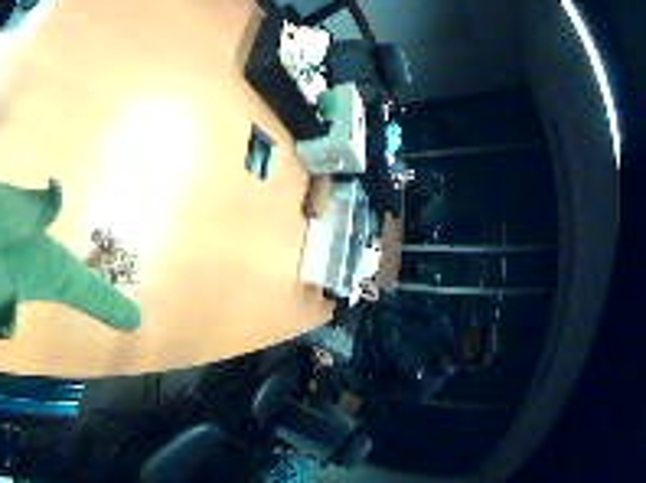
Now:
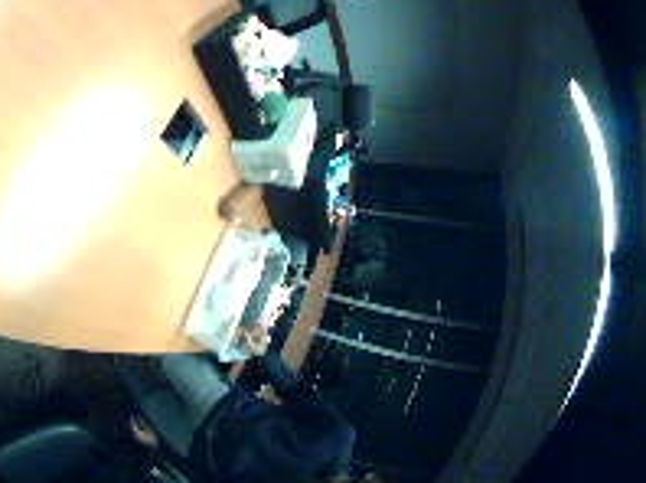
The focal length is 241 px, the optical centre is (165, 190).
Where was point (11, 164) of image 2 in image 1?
[146, 238]
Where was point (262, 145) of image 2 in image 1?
[324, 141]
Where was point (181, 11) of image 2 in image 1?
[221, 40]
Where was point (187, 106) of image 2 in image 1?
[254, 128]
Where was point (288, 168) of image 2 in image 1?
[353, 157]
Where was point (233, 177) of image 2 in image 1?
[304, 175]
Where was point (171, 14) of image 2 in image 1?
[214, 46]
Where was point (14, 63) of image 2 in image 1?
[119, 153]
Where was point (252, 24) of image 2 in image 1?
[285, 28]
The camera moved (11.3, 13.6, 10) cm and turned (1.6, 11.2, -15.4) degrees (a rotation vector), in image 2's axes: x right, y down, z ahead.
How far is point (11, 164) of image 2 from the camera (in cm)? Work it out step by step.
In image 1: (146, 238)
Lens distortion: too large to triangulate
Depth by eye ≈ 39.1 cm
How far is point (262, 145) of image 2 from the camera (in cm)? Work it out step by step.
In image 1: (324, 141)
Lens distortion: too large to triangulate
Depth by eye ≈ 75.7 cm
